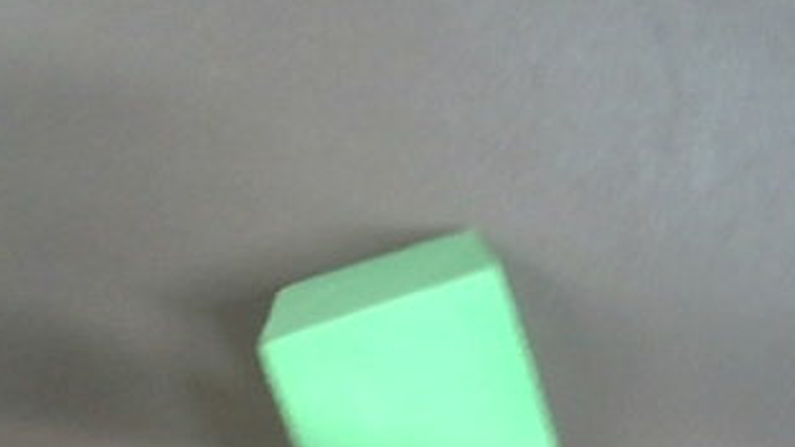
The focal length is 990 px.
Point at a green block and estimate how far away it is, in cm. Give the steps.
Location: (410, 397)
Edges: (290, 436), (531, 354)
Apparent size = √((531 - 290)² + (436 - 354)²) = 255 px
True size ≈ 5.9 cm
Distance = focal length × true size / apparent size = 990 × 5.9 / 255 = 22.9 cm
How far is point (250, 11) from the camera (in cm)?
26.6
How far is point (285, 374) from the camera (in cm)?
22.8
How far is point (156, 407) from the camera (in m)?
0.289
